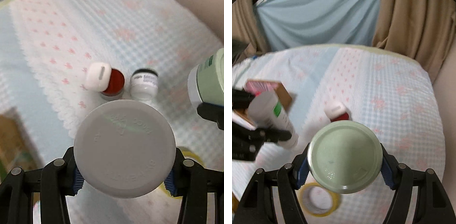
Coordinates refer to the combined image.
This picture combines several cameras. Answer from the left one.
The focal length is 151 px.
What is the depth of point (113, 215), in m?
0.244
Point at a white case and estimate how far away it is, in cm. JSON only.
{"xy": [99, 76], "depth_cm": 27.3}
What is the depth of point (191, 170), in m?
0.070
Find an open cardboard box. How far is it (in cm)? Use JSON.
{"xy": [6, 136], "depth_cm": 19.8}
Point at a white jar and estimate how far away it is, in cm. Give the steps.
Pixel: (145, 87)
Edges: (130, 84), (157, 86)
Apparent span = √((157 - 130)² + (86 - 84)²) = 27 px
Physical span ≈ 5.5 cm
Distance = focal length · physical span / apparent span = 151 · 5.5 / 27 = 30.8 cm
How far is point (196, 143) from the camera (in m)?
0.306
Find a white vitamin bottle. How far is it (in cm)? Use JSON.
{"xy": [124, 149], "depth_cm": 7.6}
